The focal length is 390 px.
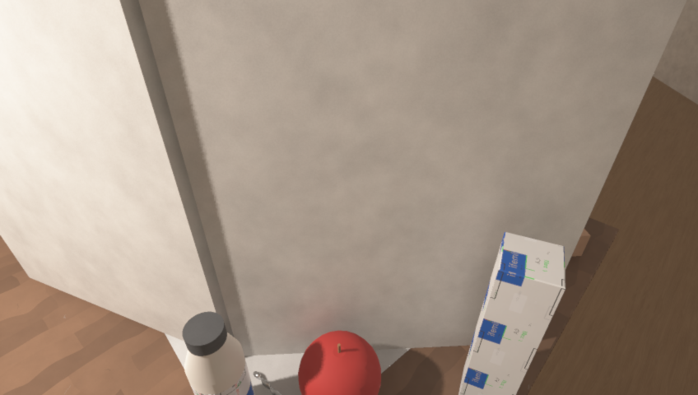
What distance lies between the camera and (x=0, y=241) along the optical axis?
56.6 cm

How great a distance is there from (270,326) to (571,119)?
319mm

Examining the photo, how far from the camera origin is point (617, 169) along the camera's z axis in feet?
7.833

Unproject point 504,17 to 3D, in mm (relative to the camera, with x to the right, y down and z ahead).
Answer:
(93, -107, 234)

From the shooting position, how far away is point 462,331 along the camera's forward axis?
1.352 ft

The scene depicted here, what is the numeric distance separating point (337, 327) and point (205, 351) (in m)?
0.147

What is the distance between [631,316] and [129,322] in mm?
1733

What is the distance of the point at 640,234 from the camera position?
1.894 m

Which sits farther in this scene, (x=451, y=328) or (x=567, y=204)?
(x=451, y=328)

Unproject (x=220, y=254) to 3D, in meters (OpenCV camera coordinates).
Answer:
(-0.109, 0.048, 0.332)

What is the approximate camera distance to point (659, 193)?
2.174 meters

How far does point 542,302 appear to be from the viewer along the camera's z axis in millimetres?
267

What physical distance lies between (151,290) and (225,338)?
0.455 feet

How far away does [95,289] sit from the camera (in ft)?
1.457

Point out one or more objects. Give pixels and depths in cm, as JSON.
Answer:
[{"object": "bottle", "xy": [214, 358], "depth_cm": 29.4}, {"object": "box", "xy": [514, 315], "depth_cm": 28.4}]

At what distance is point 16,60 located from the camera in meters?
0.274

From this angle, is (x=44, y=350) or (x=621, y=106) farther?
(x=44, y=350)

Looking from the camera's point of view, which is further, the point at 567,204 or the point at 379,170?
the point at 567,204
